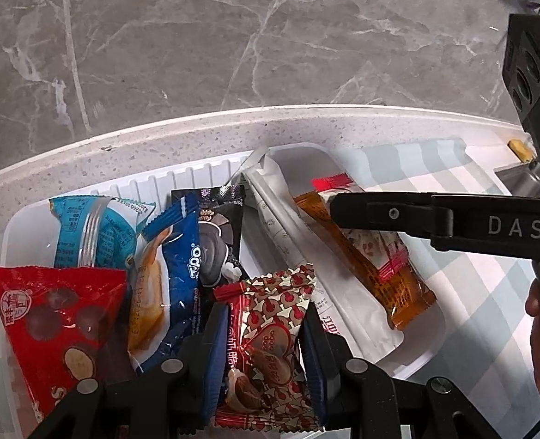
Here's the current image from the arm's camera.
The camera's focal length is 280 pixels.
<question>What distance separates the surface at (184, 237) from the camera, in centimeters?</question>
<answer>Somewhere near 18.0 cm.</answer>
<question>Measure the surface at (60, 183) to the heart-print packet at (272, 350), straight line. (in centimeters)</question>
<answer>21.5 cm or so.</answer>
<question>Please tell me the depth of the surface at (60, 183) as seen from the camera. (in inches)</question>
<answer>Roughly 7.6 in from the viewpoint.</answer>
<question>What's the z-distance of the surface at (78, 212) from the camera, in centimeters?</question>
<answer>Close to 16.0 cm.</answer>
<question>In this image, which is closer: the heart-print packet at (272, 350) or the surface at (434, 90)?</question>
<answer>The heart-print packet at (272, 350) is nearer.</answer>
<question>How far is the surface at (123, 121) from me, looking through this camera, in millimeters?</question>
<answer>I'd say 203 mm.</answer>
